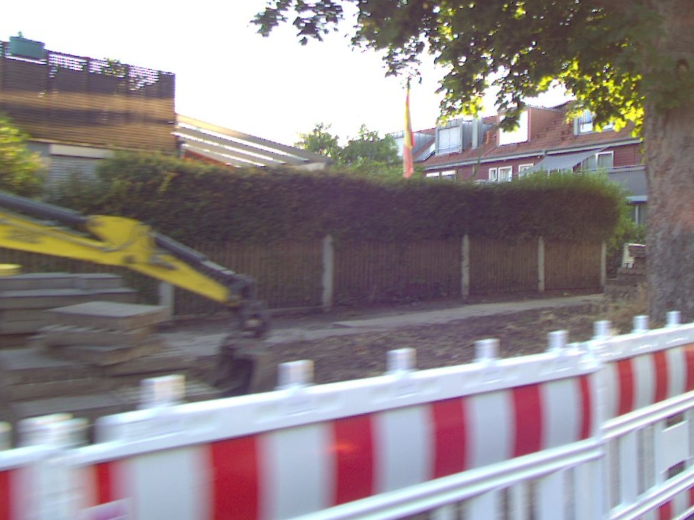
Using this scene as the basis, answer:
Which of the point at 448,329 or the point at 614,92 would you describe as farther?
the point at 614,92

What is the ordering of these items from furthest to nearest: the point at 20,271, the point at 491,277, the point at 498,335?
the point at 491,277 → the point at 498,335 → the point at 20,271

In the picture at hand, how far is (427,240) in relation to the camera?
12.8 metres

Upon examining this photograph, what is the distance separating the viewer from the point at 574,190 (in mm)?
15306

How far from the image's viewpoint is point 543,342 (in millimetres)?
7956

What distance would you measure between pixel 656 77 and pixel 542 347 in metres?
3.16

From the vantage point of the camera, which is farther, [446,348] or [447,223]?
[447,223]

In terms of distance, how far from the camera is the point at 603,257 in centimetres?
1634

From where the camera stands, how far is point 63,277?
17.7 feet

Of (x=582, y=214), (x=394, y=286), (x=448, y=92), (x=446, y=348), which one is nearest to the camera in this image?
(x=446, y=348)

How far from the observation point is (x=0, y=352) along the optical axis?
166 inches

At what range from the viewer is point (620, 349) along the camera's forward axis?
7.59m

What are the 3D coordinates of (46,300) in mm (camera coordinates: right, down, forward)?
(-2032, 262, 5030)

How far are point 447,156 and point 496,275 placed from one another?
30231mm

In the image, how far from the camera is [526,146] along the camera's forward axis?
124ft

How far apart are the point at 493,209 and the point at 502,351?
6741 mm

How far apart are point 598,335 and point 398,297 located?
15.3 ft

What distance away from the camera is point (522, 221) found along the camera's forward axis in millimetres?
14464

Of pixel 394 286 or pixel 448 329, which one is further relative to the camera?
pixel 394 286

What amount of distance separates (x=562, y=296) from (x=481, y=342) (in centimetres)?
536

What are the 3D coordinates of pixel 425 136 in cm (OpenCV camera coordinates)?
(532, -799, 4875)

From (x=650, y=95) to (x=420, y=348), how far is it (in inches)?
146

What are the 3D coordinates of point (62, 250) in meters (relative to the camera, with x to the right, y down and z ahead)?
(-1.74, -0.06, 4.54)
